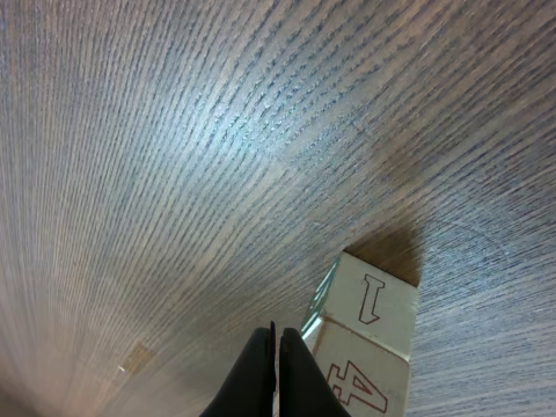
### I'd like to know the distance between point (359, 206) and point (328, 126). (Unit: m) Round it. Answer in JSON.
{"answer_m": 0.03}

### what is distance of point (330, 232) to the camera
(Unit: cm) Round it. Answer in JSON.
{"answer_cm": 13}

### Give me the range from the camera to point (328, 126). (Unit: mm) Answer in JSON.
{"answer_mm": 107}

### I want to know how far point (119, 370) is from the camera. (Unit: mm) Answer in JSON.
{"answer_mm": 337}

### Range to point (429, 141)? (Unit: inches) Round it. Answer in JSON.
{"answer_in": 4}

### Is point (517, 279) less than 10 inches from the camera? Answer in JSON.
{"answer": true}

